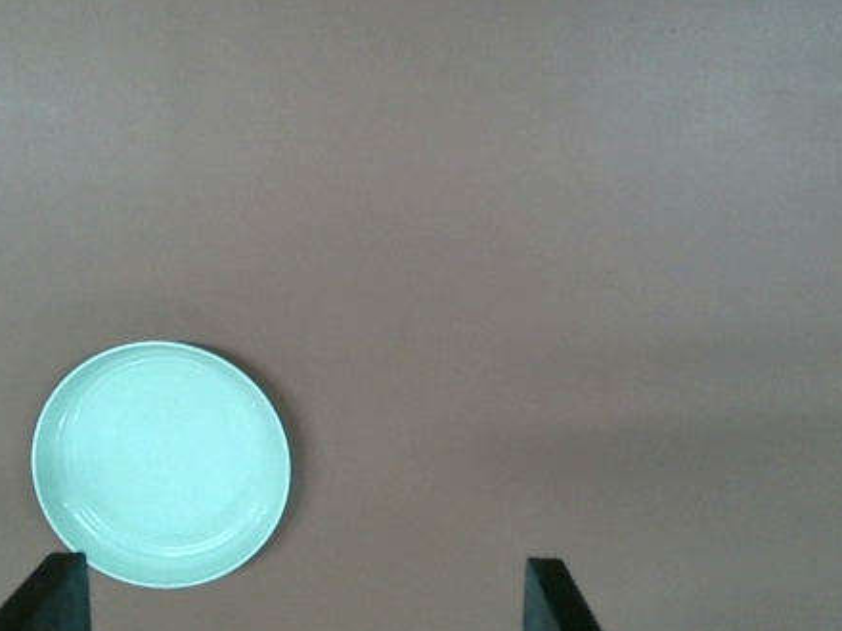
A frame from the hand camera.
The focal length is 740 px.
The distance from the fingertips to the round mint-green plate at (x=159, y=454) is eighteen inches.
